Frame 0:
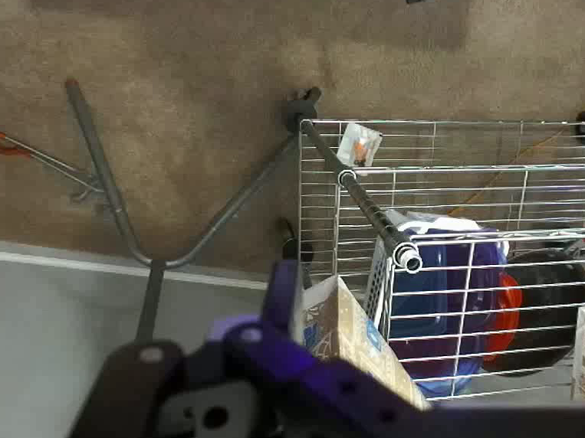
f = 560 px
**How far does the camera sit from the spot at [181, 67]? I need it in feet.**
4.8

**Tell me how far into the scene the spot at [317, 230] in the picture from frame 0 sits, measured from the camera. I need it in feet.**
5.2

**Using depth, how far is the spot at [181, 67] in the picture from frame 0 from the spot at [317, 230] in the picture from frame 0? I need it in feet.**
1.8

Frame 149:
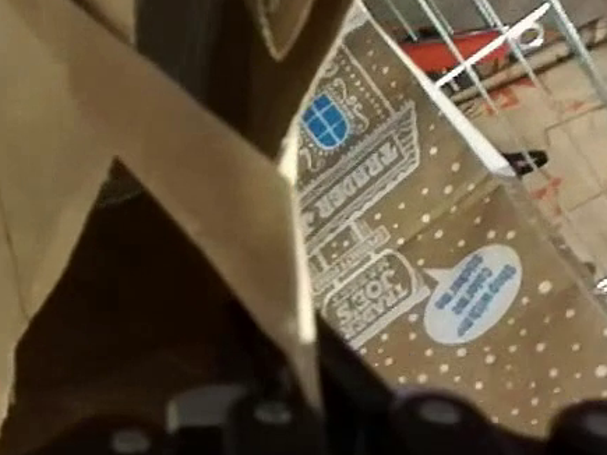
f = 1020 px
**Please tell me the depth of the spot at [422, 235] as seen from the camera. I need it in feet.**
1.8

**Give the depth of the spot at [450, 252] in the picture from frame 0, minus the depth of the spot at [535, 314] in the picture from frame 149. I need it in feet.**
0.9

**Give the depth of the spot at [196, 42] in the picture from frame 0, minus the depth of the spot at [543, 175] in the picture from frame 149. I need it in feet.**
1.0

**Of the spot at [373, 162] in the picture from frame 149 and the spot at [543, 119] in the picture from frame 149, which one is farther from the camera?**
spot at [543, 119] in the picture from frame 149

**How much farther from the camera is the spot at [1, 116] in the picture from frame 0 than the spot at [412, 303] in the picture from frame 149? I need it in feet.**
3.1

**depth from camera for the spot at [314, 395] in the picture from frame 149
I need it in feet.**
0.5

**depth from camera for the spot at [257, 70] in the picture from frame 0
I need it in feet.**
4.9

